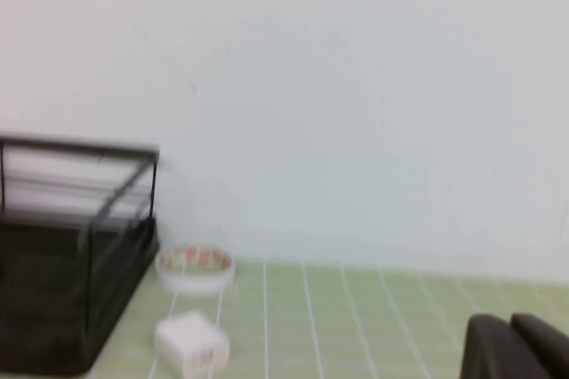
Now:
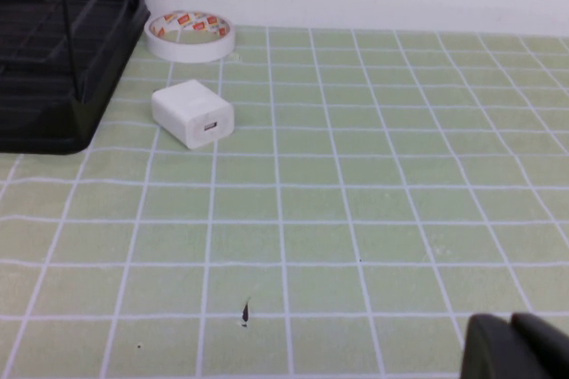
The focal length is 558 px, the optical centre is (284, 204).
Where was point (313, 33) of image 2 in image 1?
[305, 267]
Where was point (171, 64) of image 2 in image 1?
[176, 293]
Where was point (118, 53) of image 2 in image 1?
[128, 283]
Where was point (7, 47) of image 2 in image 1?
[29, 274]
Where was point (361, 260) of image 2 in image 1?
out of view
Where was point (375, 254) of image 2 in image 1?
out of view
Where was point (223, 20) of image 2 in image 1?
[226, 254]
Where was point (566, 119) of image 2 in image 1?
hidden
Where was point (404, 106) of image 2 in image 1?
[389, 344]
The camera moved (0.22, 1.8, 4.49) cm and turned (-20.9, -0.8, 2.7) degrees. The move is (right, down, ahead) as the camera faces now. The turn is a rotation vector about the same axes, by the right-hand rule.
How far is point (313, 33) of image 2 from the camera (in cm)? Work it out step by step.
In image 1: (305, 267)
Lens distortion: small
With the camera's turn undone = (305, 267) rotated by (20.9, 0.8, -2.7) degrees = (312, 59)
Disparity in y = 59 - 33 = 26 px
Pixels from centre = 59 - 204 = -145 px
Depth = (focal length * move down - pixels from centre * move ahead) / disparity = (558 * 1.8 - (-145) * 4.49) / 26 = (1004.4 - (-651.05)) / 26 = 1655.45 / 26 = 63.7 cm
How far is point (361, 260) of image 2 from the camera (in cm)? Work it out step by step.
In image 1: out of view, so can't triangulate
Depth ≈ 36.9 cm
